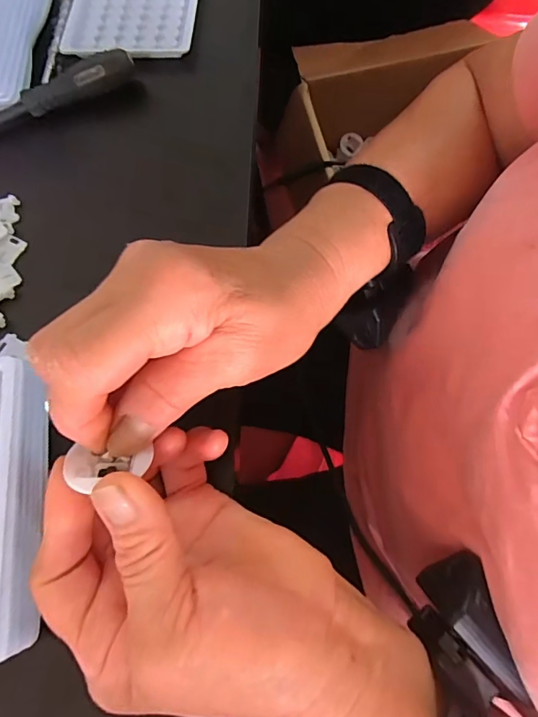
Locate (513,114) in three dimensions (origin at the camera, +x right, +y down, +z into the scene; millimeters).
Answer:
(143, -144, 235)

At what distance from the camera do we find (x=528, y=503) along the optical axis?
18.2 cm

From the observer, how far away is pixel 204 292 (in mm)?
162

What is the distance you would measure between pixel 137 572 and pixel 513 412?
0.521ft

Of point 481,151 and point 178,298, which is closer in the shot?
point 178,298

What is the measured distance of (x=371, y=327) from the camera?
28.1cm

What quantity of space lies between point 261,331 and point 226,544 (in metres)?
0.10

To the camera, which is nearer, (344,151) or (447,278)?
(447,278)

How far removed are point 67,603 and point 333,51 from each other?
0.64 meters

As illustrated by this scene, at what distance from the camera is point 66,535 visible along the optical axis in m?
0.19

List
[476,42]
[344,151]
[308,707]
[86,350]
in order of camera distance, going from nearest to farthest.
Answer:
[86,350] < [308,707] < [476,42] < [344,151]

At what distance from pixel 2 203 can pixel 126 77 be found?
123 mm

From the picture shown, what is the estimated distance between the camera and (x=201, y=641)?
169mm

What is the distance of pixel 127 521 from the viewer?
0.18 metres

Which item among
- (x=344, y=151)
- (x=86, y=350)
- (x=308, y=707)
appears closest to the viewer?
(x=86, y=350)

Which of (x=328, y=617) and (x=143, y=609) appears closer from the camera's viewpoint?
(x=143, y=609)

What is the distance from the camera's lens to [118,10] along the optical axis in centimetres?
33.5

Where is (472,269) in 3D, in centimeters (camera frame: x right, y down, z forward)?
(10.4, -4.7, 21.6)

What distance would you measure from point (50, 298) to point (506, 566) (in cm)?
28.6

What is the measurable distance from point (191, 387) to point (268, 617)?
8.9 centimetres

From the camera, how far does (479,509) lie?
208mm

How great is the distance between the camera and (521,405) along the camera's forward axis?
7.27 inches

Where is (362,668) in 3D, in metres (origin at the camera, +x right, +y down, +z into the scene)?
(0.039, 0.119, 0.192)
